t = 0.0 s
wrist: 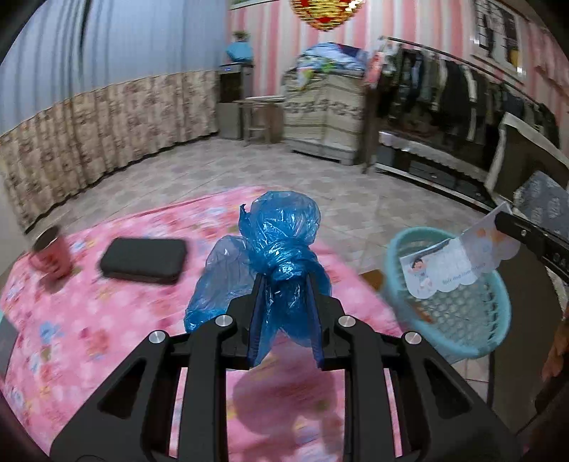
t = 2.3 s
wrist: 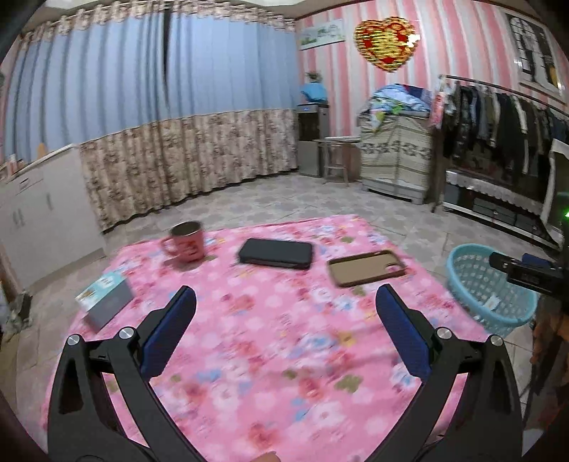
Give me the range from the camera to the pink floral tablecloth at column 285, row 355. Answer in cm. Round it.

24

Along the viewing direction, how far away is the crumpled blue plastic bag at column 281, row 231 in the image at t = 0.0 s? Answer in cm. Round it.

14

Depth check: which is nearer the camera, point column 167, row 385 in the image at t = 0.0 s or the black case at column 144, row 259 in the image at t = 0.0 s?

point column 167, row 385 in the image at t = 0.0 s

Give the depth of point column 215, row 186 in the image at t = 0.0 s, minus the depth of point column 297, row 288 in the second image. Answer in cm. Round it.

117

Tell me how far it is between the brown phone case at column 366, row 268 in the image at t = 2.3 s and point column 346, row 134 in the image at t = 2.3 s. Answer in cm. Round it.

277

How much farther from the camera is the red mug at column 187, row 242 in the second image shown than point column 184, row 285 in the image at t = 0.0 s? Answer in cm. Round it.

16

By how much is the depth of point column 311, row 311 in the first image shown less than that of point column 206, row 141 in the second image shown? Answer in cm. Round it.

223

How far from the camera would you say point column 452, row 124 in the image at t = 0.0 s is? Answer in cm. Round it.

126

